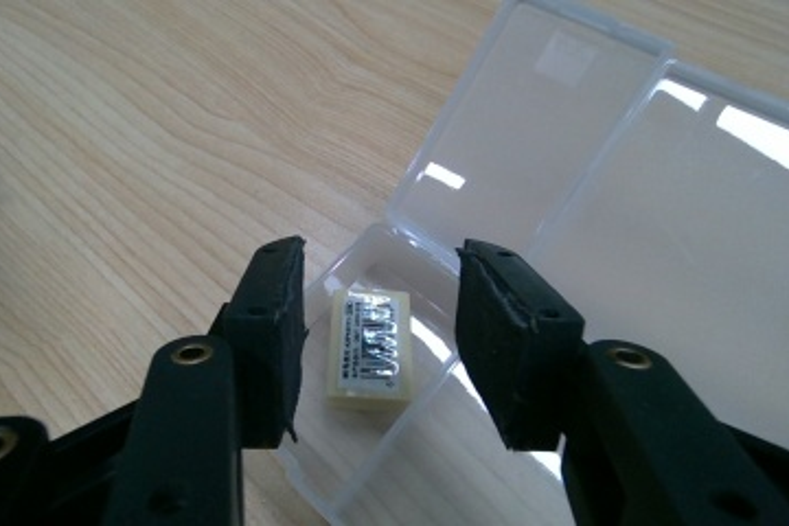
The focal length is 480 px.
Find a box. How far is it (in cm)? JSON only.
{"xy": [603, 161], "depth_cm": 12.2}
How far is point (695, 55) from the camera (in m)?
0.221
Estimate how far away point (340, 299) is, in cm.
14.1
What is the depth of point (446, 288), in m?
0.155
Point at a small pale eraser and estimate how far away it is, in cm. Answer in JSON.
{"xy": [371, 334], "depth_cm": 13.5}
